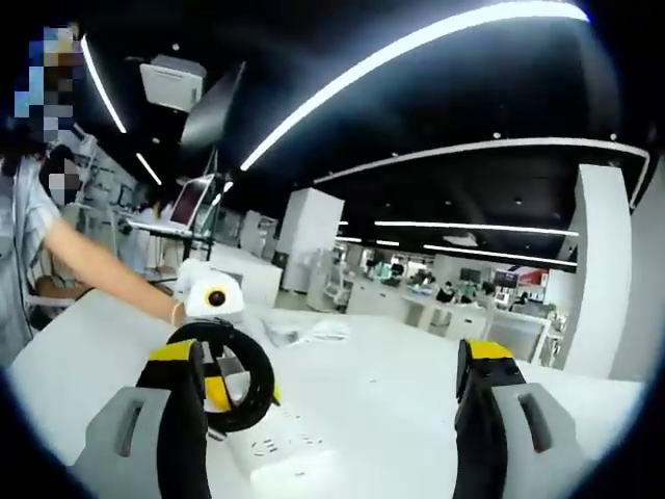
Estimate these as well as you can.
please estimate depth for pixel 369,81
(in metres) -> 1.78 m
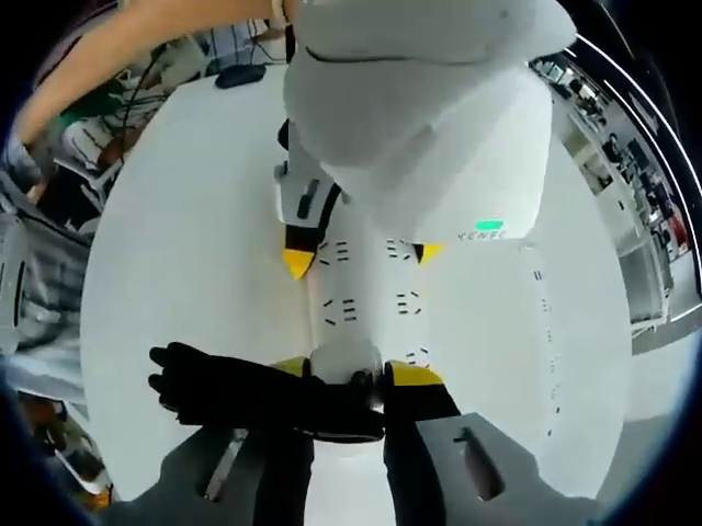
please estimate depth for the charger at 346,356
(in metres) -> 0.10 m
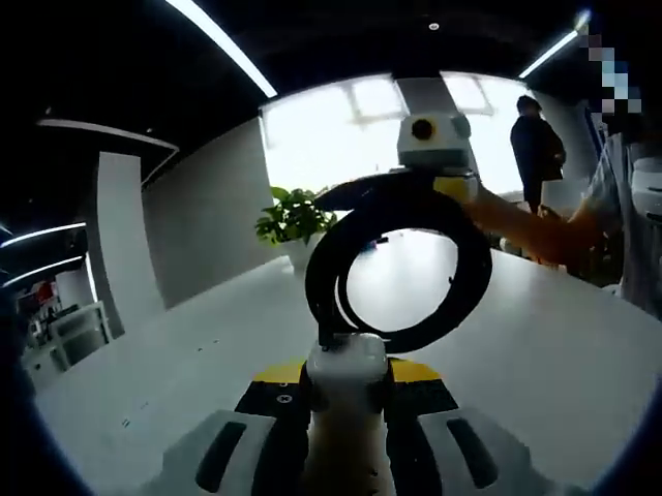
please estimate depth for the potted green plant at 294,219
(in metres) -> 0.85 m
